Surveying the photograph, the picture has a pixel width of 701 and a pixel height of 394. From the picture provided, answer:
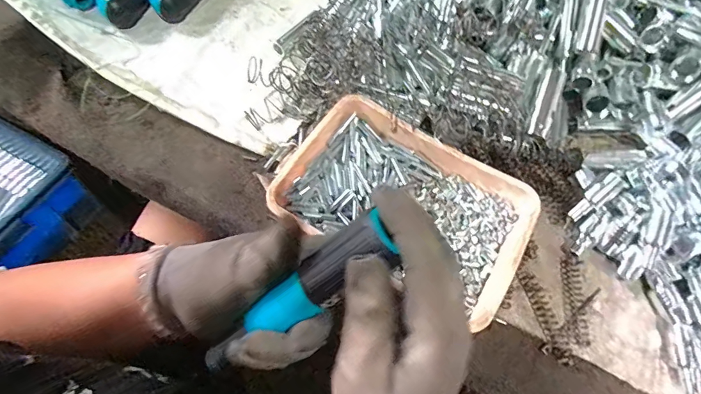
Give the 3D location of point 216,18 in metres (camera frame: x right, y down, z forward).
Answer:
(-0.153, -0.203, 0.469)

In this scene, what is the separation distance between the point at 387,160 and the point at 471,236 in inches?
3.98

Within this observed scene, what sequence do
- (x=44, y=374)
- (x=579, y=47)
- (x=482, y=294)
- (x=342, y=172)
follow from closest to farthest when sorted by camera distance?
1. (x=44, y=374)
2. (x=482, y=294)
3. (x=342, y=172)
4. (x=579, y=47)

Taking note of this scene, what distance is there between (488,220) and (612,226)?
11.1 cm

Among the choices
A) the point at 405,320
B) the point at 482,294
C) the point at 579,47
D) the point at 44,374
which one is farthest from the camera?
the point at 579,47

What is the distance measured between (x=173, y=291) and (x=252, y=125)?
0.189 m

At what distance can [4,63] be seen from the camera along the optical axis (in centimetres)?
39.8

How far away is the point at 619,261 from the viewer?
0.368 m

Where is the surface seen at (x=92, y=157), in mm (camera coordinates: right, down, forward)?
(-255, -39, 407)

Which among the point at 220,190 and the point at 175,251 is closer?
the point at 175,251

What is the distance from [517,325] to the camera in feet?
1.132

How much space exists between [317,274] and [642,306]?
1.010 ft

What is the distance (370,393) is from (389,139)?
0.815 ft

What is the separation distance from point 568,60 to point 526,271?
234 millimetres

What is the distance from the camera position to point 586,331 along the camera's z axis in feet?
1.100

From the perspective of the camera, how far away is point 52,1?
46.5cm

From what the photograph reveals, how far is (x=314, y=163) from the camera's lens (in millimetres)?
368

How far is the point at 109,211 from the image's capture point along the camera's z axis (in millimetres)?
729

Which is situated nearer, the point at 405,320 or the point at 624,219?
the point at 405,320

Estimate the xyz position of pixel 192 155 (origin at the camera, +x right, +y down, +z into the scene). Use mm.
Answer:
(-151, -39, 393)

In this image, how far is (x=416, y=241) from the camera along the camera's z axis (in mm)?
203

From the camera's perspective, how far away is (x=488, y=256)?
0.352m
